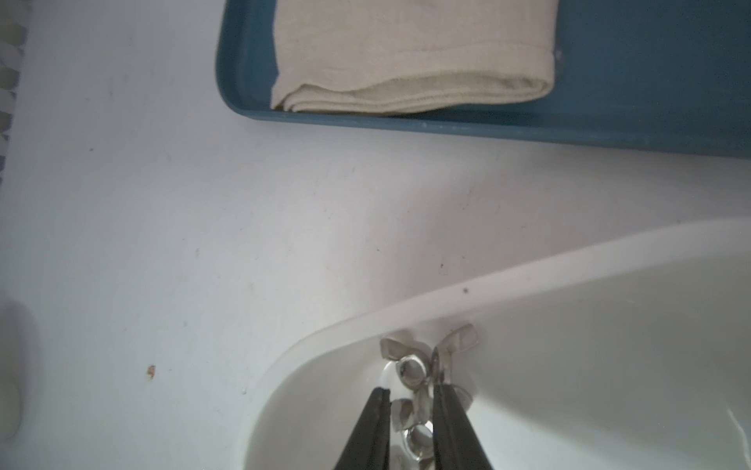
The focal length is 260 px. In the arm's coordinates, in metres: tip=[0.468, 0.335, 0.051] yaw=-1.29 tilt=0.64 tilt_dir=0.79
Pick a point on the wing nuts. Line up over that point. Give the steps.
Wing nuts: at (410, 373)
Where the gripper would land: (412, 370)
Error right in the picture ≈ -0.002 m
Error up in the picture ≈ -0.002 m
Picture right, in the arm's axes = (cos(yaw), sin(yaw)) = (cos(-1.29), sin(-1.29)) = (0.277, -0.961)
Picture up, in the arm's axes = (-sin(yaw), cos(yaw)) = (0.961, 0.277)
Move = error right × picture right + error up × picture up = -0.002 × (0.277, -0.961) + (-0.002) × (0.961, 0.277) = (-0.002, 0.001) m
New position = tip + move = (0.468, 0.335) + (-0.002, 0.001) = (0.466, 0.336) m
Length of the move = √((-0.002)² + 0.001²) = 0.002 m
Already lined up (within 0.02 m)? 0.002 < 0.02, so yes
